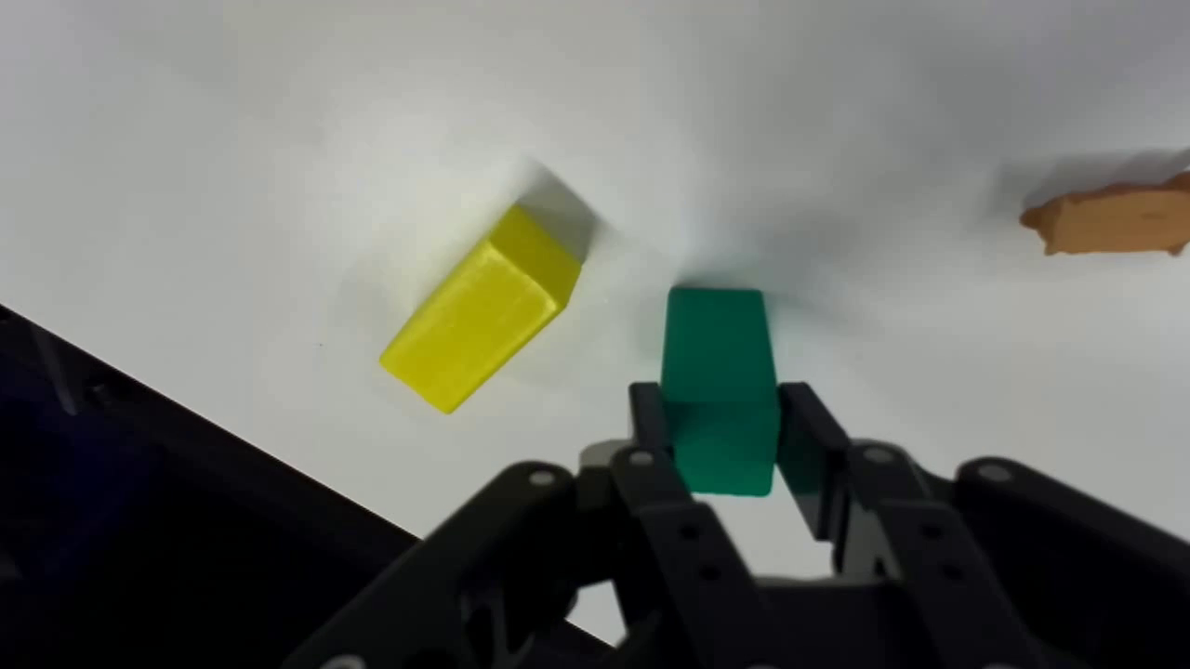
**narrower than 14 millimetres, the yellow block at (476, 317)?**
no

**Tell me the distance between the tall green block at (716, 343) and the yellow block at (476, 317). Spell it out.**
sixty-nine millimetres

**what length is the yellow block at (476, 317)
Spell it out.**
sixty-four millimetres

